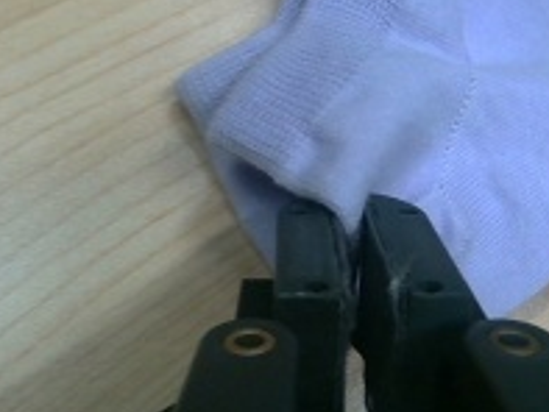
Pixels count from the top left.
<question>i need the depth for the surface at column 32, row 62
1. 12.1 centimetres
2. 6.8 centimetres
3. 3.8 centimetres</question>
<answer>1. 12.1 centimetres</answer>
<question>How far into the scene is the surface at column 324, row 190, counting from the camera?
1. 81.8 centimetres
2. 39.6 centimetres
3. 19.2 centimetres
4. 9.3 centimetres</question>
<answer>4. 9.3 centimetres</answer>
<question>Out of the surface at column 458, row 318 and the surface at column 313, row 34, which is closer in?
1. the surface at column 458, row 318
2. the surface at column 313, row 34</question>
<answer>1. the surface at column 458, row 318</answer>
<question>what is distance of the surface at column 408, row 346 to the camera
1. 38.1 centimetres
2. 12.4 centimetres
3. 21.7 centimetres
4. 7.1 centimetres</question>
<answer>4. 7.1 centimetres</answer>
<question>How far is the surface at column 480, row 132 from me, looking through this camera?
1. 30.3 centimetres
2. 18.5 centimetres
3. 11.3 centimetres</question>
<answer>3. 11.3 centimetres</answer>
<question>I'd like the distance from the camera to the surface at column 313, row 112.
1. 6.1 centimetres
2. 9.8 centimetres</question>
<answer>2. 9.8 centimetres</answer>
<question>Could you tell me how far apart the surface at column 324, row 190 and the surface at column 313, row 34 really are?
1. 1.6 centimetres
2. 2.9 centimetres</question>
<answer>2. 2.9 centimetres</answer>
